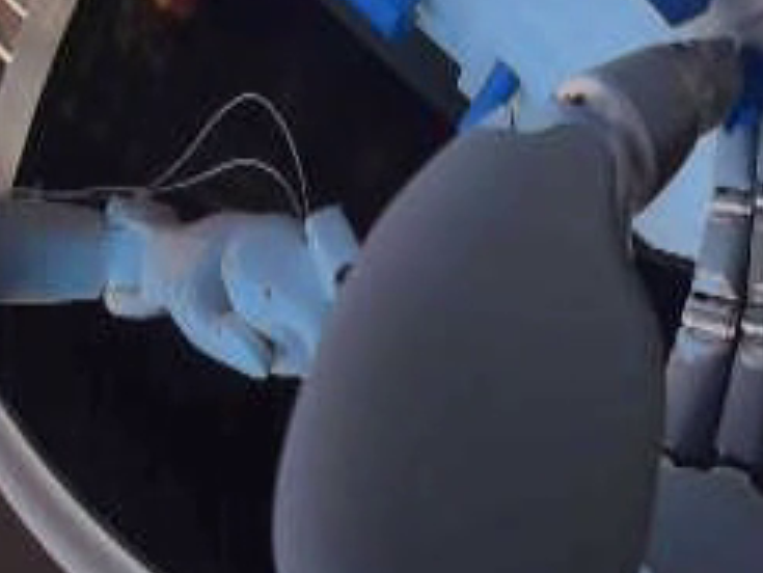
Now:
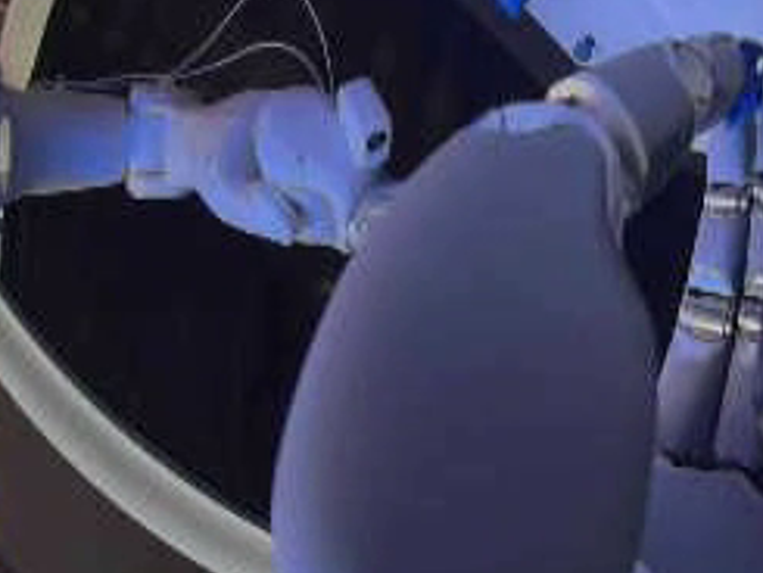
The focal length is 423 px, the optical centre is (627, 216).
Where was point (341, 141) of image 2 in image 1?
[310, 272]
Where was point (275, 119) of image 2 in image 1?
[245, 248]
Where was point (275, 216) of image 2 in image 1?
[245, 348]
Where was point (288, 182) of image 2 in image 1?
[256, 315]
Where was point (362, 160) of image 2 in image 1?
[334, 295]
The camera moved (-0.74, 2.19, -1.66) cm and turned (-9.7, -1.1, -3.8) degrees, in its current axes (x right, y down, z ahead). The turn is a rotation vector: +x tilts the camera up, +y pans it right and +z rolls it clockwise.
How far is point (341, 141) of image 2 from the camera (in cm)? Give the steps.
Match in image 1: (310, 272)
Lens distortion: too large to triangulate
Depth: about 29.4 cm
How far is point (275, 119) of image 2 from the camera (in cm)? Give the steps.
Match in image 1: (245, 248)
Lens distortion: too large to triangulate
Depth: about 27.1 cm
